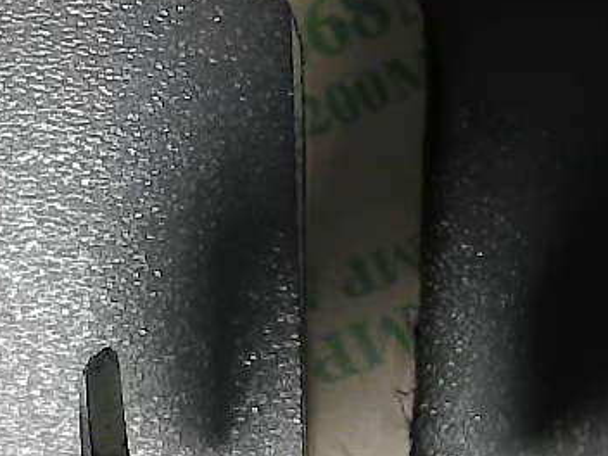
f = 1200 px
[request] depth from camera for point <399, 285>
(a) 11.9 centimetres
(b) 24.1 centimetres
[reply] a
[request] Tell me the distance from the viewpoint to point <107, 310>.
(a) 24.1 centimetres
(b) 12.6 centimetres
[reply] b
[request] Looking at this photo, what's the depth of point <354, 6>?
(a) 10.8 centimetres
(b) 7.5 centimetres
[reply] a
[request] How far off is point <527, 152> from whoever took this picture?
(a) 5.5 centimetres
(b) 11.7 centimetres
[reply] b
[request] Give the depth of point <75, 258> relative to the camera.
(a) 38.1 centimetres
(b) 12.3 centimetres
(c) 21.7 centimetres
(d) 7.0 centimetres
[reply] b
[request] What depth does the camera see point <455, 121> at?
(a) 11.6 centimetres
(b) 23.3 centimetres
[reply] a
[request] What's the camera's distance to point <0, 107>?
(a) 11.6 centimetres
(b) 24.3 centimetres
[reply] a
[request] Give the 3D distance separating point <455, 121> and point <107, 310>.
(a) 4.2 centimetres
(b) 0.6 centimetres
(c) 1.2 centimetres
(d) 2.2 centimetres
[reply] a
